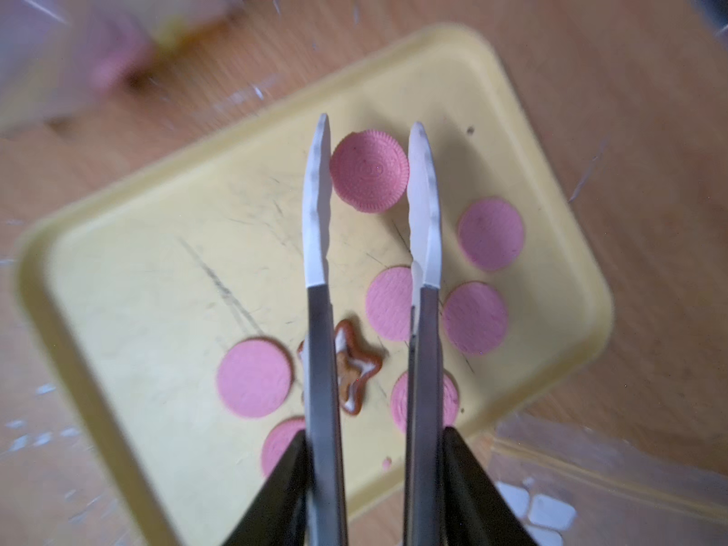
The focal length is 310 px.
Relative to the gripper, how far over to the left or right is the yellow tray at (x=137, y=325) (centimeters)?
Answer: 13.7 cm to the left.
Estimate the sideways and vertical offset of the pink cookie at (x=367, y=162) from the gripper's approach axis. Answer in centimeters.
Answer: 0.1 cm to the left and 6.7 cm up.
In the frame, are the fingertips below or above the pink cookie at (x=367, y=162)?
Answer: Below.
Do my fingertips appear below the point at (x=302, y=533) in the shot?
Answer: No.
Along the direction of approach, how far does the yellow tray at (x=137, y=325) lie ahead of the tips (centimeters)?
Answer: About 8.3 cm.
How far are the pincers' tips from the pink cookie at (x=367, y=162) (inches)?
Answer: About 4.1 in.
